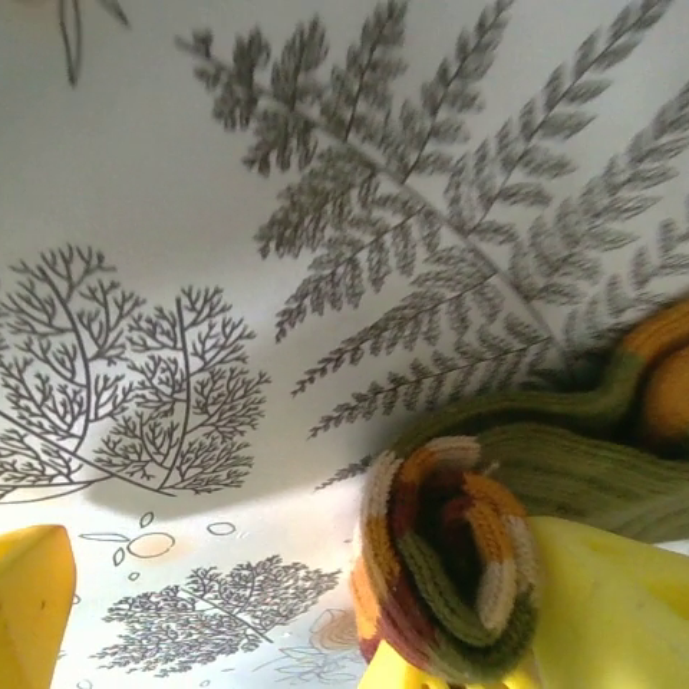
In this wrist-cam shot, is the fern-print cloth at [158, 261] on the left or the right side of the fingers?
Left!
